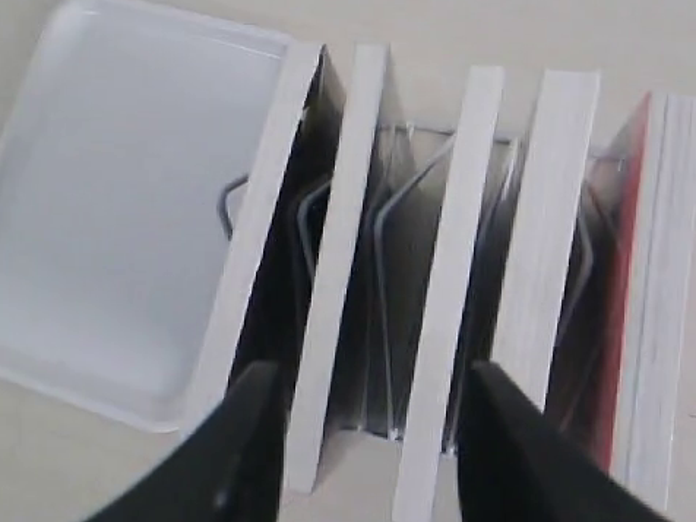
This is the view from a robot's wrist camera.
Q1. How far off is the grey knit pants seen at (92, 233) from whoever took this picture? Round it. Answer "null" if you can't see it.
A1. null

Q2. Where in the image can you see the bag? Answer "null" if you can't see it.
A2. null

